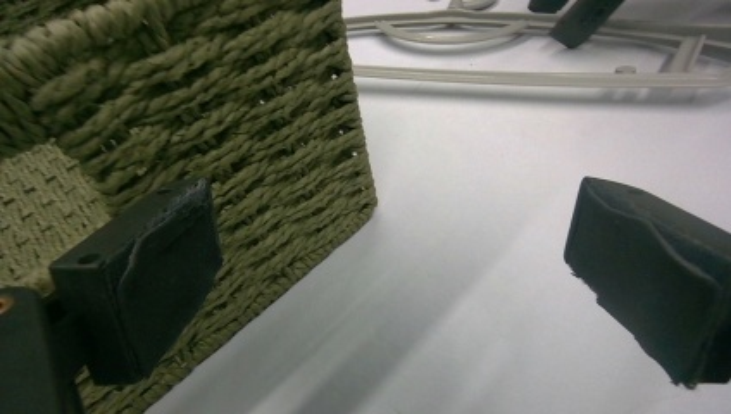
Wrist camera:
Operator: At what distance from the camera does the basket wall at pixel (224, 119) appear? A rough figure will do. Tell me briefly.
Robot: It's about 109 millimeters away.
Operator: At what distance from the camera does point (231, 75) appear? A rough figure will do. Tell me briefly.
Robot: It's about 104 millimeters away.
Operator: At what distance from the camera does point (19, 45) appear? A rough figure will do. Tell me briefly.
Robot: It's about 71 millimeters away.
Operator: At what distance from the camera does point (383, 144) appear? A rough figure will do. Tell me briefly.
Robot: It's about 226 millimeters away.
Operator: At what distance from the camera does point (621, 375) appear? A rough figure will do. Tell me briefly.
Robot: It's about 125 millimeters away.
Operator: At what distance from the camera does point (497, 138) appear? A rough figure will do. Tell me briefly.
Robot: It's about 214 millimeters away.
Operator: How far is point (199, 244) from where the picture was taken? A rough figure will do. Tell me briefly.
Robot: The depth is 79 millimeters.
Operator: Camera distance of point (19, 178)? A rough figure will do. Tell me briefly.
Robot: 234 millimeters.
